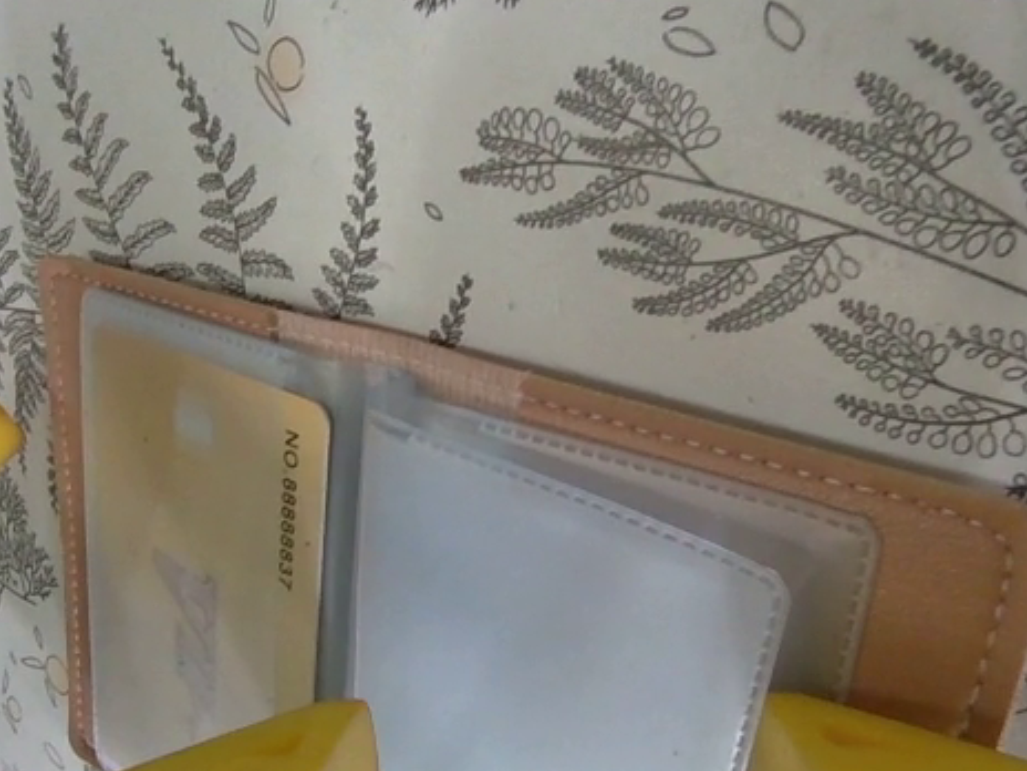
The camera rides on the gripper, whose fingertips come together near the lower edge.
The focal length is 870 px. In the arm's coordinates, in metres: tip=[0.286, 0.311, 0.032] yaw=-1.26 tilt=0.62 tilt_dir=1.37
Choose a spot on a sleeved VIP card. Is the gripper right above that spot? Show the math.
Sleeved VIP card: at (206, 459)
Going straight down, the gripper lands at: (615, 691)
Error right in the image: about -0.070 m
Error up in the image: about 0.022 m
Image right, in the arm's axes = (cos(yaw), sin(yaw)) = (cos(-1.26), sin(-1.26)) = (0.306, -0.952)
Image up, in the arm's axes = (-sin(yaw), cos(yaw)) = (0.952, 0.306)
Move = error right * image right + error up * image up = -0.070 * (0.306, -0.952) + 0.022 * (0.952, 0.306) = (0.000, 0.073) m
Goal = tip + move = (0.286, 0.311) + (0.000, 0.073) = (0.286, 0.384) m
Distance to move = sqrt(0.000^2 + 0.073^2) = 0.073 m
Lined up (within 0.02 m)? 0.073 >= 0.02, so no
